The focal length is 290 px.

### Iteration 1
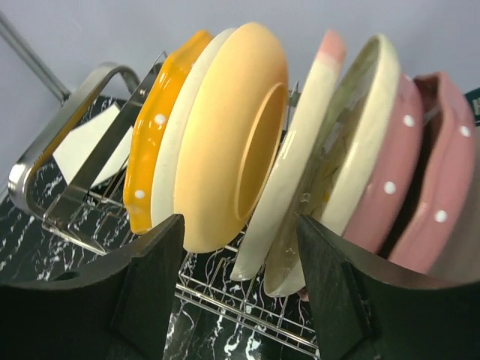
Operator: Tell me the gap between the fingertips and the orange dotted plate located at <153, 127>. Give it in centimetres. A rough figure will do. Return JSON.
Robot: {"value_cm": 9}
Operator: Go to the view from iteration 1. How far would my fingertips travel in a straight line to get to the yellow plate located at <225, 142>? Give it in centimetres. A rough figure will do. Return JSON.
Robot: {"value_cm": 5}

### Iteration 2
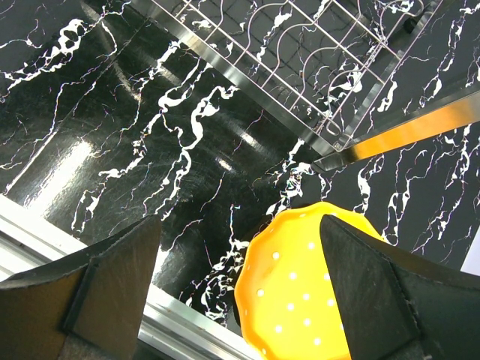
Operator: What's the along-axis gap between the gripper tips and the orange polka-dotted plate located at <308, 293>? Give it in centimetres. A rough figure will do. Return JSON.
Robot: {"value_cm": 4}

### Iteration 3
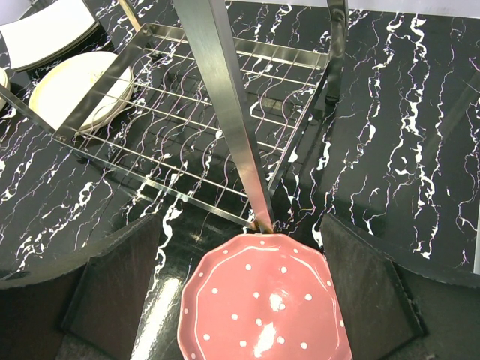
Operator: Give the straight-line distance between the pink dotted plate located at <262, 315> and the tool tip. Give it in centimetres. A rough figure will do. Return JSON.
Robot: {"value_cm": 23}
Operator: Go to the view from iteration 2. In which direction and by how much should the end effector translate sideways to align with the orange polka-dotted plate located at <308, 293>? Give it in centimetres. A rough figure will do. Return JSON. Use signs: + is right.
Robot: {"right_cm": 8}
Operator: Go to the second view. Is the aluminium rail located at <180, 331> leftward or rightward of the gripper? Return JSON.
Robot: {"value": "left"}
